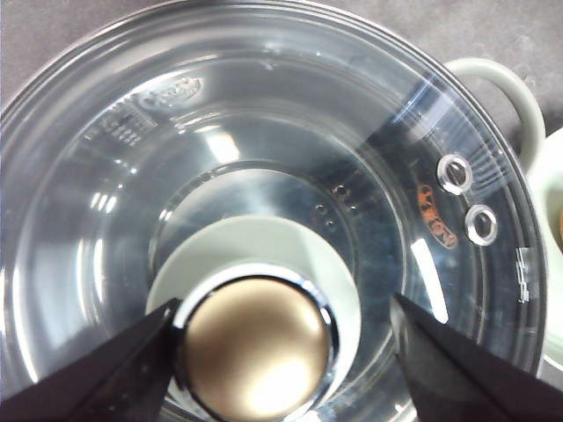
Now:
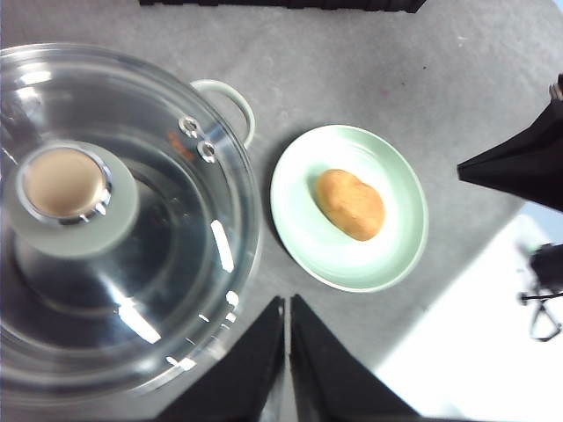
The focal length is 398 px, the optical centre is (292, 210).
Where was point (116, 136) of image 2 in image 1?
[295, 126]
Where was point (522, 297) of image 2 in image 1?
out of view
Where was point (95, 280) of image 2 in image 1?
hidden
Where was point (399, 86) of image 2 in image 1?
out of view
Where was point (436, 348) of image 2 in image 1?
out of view
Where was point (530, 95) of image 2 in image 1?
out of view
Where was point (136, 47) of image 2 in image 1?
out of view
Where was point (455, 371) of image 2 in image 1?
out of view
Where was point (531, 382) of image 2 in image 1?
out of view
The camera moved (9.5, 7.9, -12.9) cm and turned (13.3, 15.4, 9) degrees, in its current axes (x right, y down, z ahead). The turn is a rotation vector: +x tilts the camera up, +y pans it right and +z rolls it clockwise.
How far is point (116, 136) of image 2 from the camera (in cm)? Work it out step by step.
Same point in image 1: (295, 126)
Lens distortion: small
Without the rotation = (295, 126) rotated by (-13.3, -15.4, -9) degrees = (180, 228)
Disparity in y = 228 - 136 = 92 px
Pixels from centre = 228 - 210 = 18 px
Depth = (focal length * move down - pixels from centre * move ahead) / disparity = (398 * 7.9 - 18 * (-12.9)) / 92 = (3144.2 - (-232.2)) / 92 = 3376.4 / 92 = 36.7 cm
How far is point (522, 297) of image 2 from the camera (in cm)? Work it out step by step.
Same point in image 1: out of view, so can't triangulate
Depth ~ 54.9 cm
